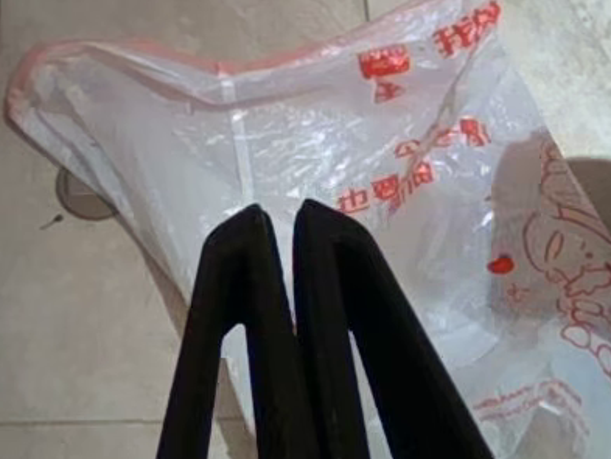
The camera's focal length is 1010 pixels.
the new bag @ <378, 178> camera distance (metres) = 0.746
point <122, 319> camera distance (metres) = 0.709
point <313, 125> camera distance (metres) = 0.770
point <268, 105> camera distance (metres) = 0.776
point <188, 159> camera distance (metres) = 0.741
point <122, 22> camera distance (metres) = 0.834
